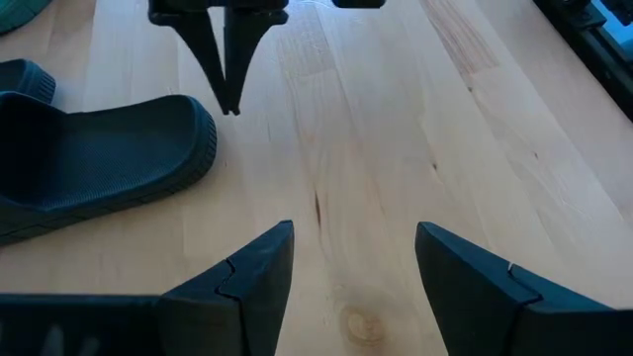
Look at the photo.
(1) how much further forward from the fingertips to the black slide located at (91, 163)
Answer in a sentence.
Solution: Along the gripper's pointing direction, the black slide located at (91, 163) lies ahead of the fingertips by 14.1 cm.
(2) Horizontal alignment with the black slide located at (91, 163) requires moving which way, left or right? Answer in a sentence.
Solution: Horizontally, the black slide located at (91, 163) is offset from the gripper to the left.
